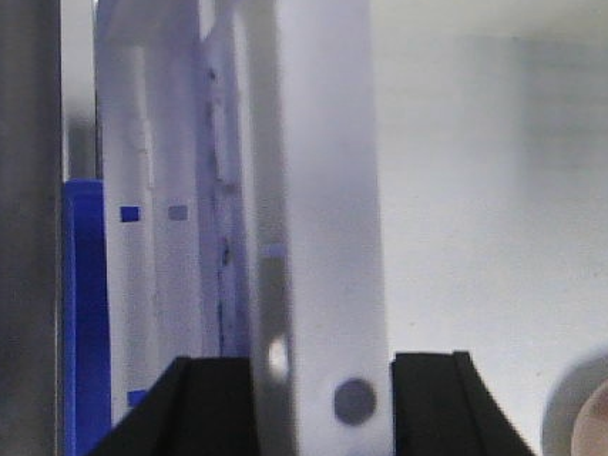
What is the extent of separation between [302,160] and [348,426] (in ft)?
0.12

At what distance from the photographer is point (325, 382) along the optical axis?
93mm

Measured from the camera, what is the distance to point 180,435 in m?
0.10

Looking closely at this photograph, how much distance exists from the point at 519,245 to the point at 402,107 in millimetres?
93

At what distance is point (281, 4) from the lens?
9.9 centimetres

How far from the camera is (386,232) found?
346mm

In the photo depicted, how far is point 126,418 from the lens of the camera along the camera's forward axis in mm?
96

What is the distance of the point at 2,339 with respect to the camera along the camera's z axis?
1.053ft

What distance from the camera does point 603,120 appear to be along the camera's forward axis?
38.4 centimetres

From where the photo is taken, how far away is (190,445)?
9.4 cm

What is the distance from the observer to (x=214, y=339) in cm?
14.5

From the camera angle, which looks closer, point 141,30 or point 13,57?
point 141,30

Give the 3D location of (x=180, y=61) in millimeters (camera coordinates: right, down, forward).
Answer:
(-36, -48, 205)

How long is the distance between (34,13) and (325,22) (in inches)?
12.02

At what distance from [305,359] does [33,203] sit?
27.6 centimetres

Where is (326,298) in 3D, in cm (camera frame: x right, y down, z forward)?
(0.3, 1.0, 9.5)

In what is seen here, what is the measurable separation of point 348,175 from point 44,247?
268 millimetres

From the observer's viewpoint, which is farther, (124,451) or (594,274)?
(594,274)

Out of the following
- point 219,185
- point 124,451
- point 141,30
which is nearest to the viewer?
point 124,451

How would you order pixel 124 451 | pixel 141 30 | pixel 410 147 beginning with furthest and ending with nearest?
1. pixel 410 147
2. pixel 141 30
3. pixel 124 451

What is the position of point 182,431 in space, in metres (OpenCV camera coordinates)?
(-0.016, 0.028, 0.096)

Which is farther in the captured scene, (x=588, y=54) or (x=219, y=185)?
(x=588, y=54)
